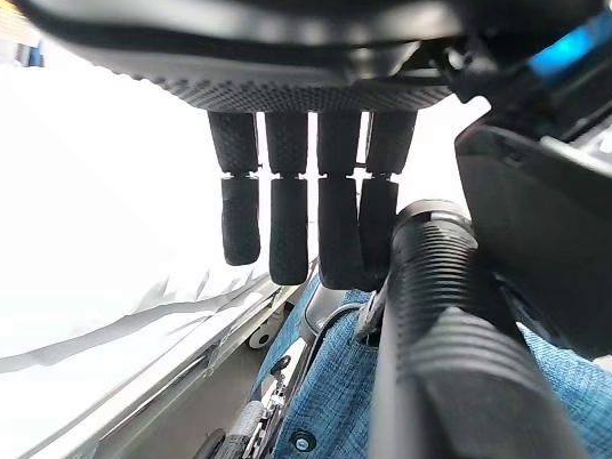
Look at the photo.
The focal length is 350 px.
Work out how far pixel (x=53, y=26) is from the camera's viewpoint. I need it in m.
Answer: 0.051m
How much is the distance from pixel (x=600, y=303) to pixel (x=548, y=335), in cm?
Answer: 2.0cm
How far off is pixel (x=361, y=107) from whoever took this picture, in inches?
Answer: 3.0in
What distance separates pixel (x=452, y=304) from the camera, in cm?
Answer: 6.8cm
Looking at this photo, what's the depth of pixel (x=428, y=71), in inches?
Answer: 2.4in
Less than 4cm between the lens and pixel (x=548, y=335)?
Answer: No
